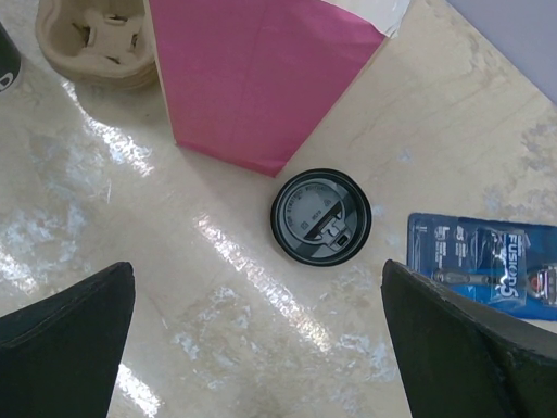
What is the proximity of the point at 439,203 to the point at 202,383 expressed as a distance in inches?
12.05

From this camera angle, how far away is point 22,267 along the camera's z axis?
386 mm

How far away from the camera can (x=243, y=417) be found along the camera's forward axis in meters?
0.399

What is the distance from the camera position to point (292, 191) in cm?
41.3

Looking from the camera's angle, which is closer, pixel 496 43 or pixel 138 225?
pixel 138 225

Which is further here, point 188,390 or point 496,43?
point 496,43

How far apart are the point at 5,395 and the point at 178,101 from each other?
0.260 meters

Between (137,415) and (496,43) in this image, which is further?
(496,43)

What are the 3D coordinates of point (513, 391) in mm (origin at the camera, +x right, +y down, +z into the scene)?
(40, 31, 73)

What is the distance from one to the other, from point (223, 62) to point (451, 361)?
193 mm

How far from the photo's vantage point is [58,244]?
39.5 centimetres

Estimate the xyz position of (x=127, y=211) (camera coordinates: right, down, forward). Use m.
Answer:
(-0.147, 0.002, 0.410)

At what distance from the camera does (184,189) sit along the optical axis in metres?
0.422

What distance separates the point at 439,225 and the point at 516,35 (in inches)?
9.03

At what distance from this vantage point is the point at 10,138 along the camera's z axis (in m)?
0.402

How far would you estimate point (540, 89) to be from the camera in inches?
19.92

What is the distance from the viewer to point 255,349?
411 mm
